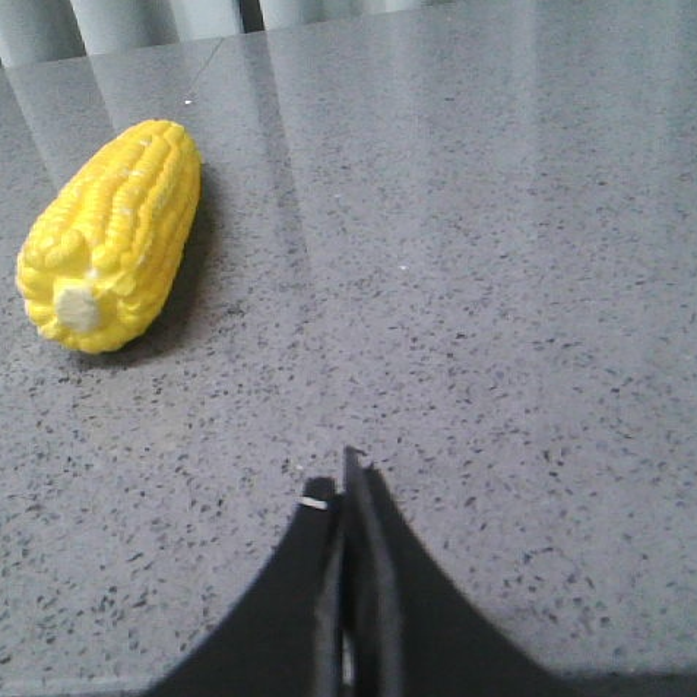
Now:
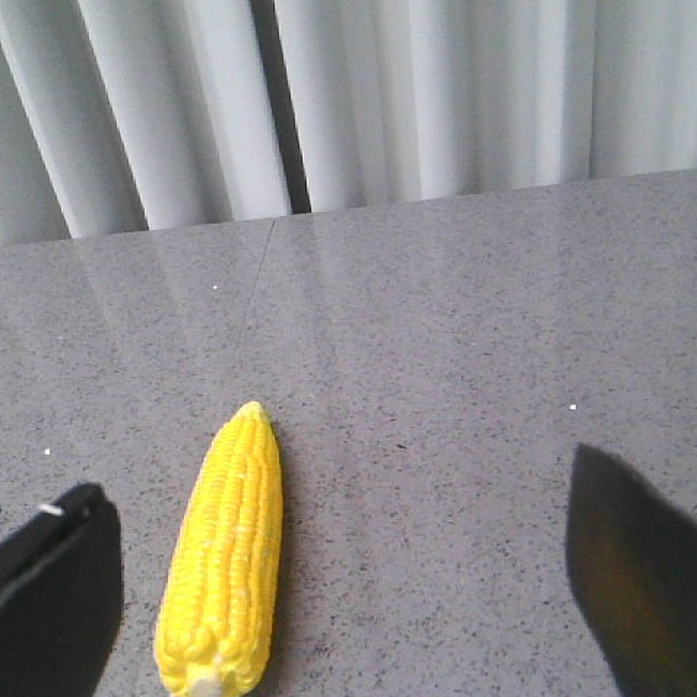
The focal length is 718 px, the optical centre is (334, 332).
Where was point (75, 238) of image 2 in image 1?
[7, 67]
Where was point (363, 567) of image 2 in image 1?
[291, 251]
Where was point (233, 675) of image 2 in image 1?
[112, 297]
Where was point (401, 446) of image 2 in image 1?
[344, 167]
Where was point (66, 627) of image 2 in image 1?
on the gripper
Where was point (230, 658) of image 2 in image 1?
[106, 270]
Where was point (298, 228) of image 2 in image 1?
[249, 40]
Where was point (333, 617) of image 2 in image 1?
[252, 288]
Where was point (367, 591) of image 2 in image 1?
[294, 267]
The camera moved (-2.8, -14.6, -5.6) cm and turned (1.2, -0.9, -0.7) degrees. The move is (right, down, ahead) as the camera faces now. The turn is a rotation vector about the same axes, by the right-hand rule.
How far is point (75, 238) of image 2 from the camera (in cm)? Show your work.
Match in image 1: (7, 67)
Lens distortion: small
Without the rotation = (7, 67) rotated by (-1.2, 0.9, 0.7) degrees = (26, 82)
Shift in y = 82 - 238 = -156 px
Pixels from centre = 82 - 332 = -250 px
Depth = (focal length · move down - pixels from centre · move ahead) / shift = (718 · (-14.6) - (-250) · (-5.6)) / (-156) = (-10482.8 - 1400) / (-156) = -11882.8 / (-156) = 76.2 cm
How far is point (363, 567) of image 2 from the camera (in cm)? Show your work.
Match in image 1: (291, 251)
Lens distortion: small
Without the rotation = (291, 251) rotated by (-1.2, 0.9, 0.7) degrees = (303, 266)
Shift in y = 266 - 567 = -301 px
Pixels from centre = 266 - 332 = -66 px
Depth = (focal length · move down - pixels from centre · move ahead) / shift = (718 · (-14.6) - (-66) · (-5.6)) / (-301) = (-10482.8 - 369.6) / (-301) = -10852.4 / (-301) = 36.1 cm
